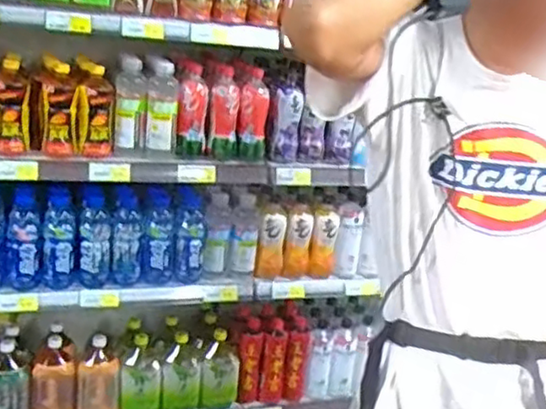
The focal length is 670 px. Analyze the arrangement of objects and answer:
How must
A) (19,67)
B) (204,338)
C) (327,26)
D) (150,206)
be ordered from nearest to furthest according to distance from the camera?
(327,26) < (19,67) < (150,206) < (204,338)

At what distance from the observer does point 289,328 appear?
1772mm

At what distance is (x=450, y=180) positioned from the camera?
0.97m

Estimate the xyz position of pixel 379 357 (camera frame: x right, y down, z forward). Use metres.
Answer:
(0.165, 0.236, 1.038)

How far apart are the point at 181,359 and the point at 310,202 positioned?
1.689 ft

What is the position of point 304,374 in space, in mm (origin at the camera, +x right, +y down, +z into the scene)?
(85, 461, 1820)

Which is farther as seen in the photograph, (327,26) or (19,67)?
(19,67)

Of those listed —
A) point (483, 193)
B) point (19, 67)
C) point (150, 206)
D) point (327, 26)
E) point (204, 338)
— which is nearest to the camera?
point (327, 26)

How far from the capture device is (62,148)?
1488 mm

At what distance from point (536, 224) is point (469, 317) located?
16.9cm

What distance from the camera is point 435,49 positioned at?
993mm

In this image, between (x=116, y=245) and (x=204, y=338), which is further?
(x=204, y=338)

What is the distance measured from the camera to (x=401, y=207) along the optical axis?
1.00 metres

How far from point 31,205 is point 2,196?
0.06 metres

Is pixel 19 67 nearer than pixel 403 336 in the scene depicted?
No

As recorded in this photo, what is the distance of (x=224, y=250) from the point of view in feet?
5.48

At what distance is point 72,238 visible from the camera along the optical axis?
5.075ft

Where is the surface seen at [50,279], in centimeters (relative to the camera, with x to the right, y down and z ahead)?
(-50.5, 17.0, 153.2)

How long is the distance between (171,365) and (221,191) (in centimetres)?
45.4

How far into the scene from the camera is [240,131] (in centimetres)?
156.7

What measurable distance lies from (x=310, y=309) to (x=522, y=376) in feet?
3.17

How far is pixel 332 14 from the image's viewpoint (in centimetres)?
75.8

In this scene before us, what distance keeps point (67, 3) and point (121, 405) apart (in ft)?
3.11
